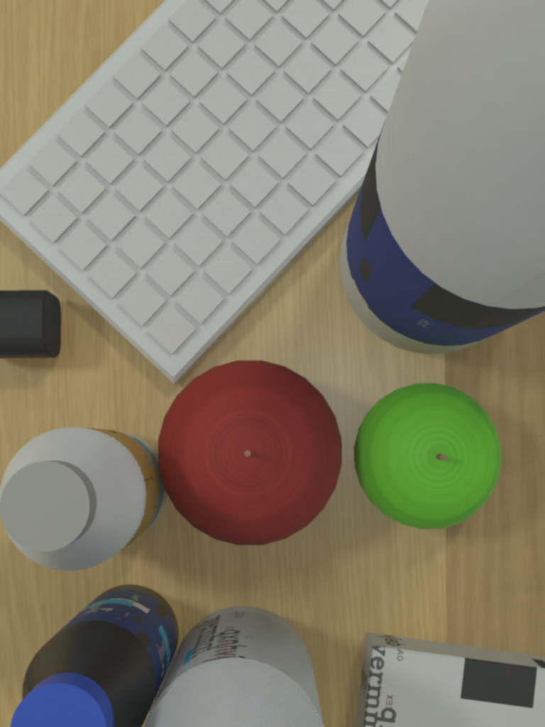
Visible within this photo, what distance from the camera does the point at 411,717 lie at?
0.405m

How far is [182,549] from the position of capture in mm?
441

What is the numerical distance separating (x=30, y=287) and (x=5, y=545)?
0.403 ft

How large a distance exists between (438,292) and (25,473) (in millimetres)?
149

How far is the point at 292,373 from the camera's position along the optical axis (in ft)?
1.315

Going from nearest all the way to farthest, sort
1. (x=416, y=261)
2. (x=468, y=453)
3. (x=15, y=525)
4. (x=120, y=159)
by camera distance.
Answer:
(x=416, y=261)
(x=15, y=525)
(x=468, y=453)
(x=120, y=159)

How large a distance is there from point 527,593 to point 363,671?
8.5 centimetres

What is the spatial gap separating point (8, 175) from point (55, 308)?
0.220 ft

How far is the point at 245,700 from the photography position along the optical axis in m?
0.304

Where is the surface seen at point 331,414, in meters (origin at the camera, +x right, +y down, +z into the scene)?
(0.025, 0.022, 0.398)

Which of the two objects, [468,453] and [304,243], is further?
[304,243]

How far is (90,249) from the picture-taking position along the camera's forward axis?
434 millimetres

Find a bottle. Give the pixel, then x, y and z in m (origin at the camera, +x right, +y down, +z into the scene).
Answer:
[80, 495], at (-0.064, 0.044, 0.313)

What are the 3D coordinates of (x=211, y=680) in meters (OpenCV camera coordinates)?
(-0.020, 0.105, 0.312)

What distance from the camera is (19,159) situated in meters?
0.441

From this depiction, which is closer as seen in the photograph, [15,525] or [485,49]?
[485,49]

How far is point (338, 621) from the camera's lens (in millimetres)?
438

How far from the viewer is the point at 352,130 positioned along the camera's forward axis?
0.439 meters
